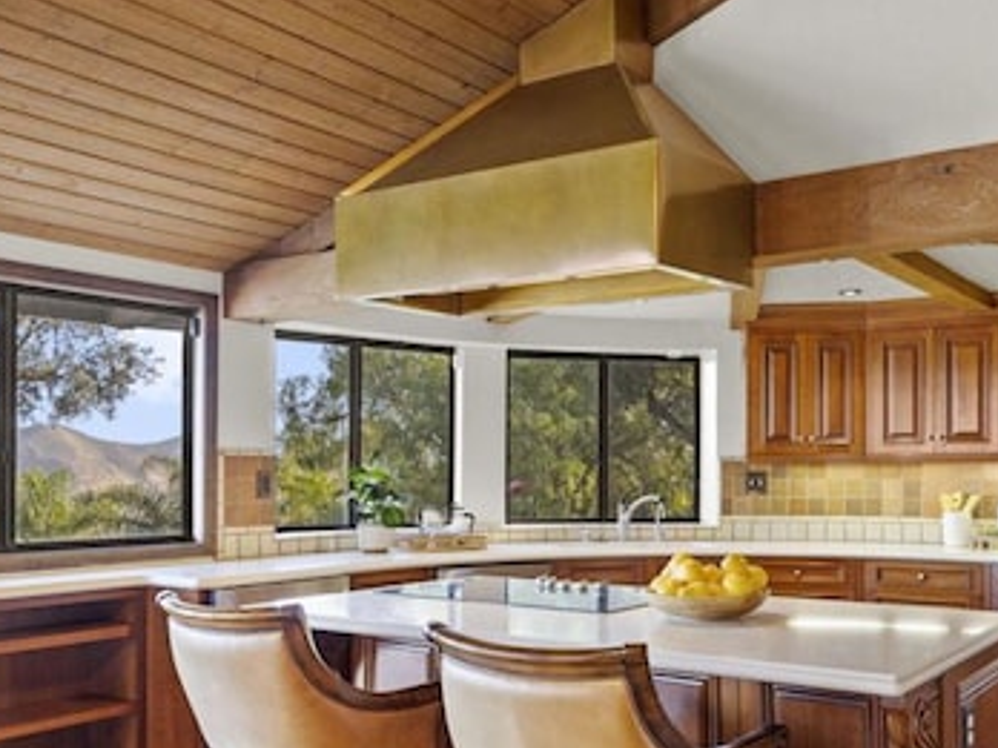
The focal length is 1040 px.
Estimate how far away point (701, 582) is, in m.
2.672
